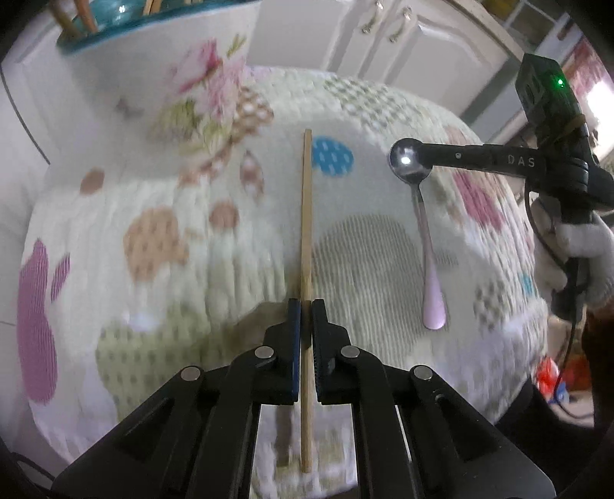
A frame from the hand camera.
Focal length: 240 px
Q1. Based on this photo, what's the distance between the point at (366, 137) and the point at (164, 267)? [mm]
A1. 197

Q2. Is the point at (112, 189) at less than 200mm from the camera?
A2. yes

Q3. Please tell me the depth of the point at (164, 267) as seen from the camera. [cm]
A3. 11.9

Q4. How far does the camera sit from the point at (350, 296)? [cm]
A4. 13.9

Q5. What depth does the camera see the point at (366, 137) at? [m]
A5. 0.198

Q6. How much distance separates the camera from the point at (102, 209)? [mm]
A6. 120

